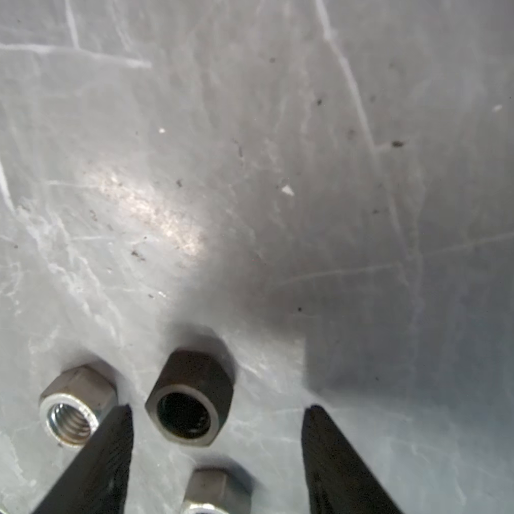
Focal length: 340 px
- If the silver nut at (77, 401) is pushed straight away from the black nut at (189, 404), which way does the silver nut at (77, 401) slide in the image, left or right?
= left
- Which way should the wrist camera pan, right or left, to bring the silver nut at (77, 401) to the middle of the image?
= left
